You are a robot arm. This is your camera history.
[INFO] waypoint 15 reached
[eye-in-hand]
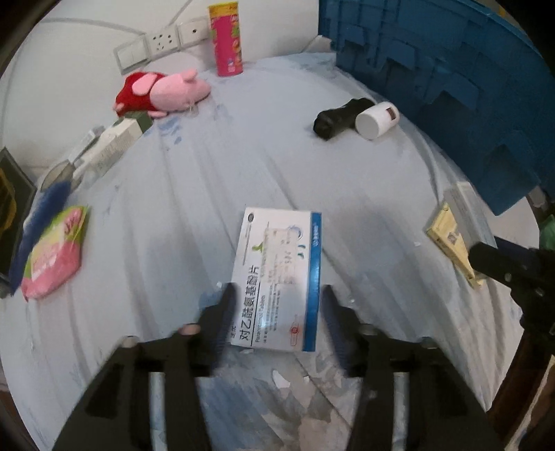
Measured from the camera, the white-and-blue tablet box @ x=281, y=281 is 16.7 centimetres away.
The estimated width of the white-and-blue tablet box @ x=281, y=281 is 7.2 centimetres.
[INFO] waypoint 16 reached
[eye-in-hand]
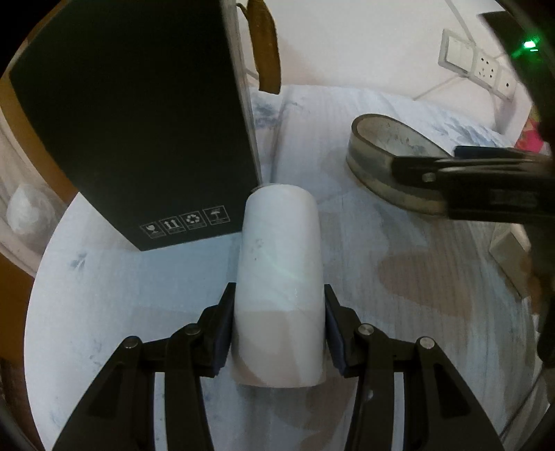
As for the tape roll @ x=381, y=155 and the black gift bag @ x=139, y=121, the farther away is the tape roll.
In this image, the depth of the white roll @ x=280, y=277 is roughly 8.8 centimetres.
